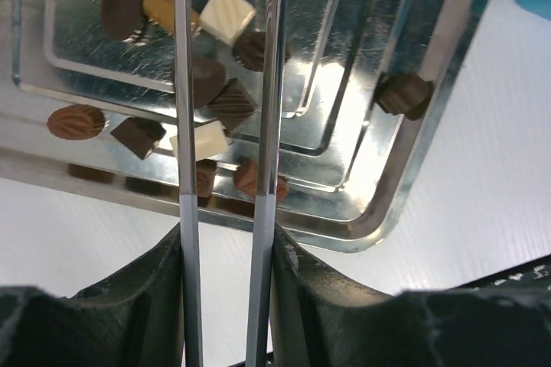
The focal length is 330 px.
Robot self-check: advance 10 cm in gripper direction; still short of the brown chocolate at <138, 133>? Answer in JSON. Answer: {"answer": false}
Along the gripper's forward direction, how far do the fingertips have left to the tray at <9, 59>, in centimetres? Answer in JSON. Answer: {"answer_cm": 12.6}
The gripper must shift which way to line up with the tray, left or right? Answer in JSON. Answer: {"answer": "left"}
